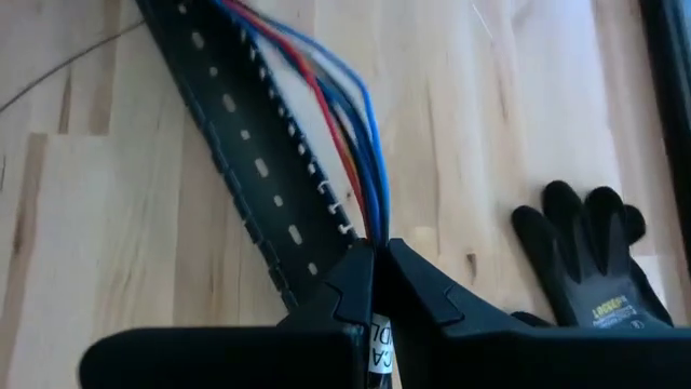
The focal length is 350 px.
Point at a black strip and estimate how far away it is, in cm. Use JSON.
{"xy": [178, 19], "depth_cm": 23.9}
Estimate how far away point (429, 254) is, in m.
0.250
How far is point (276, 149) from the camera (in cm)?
23.9
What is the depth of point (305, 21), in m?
0.261
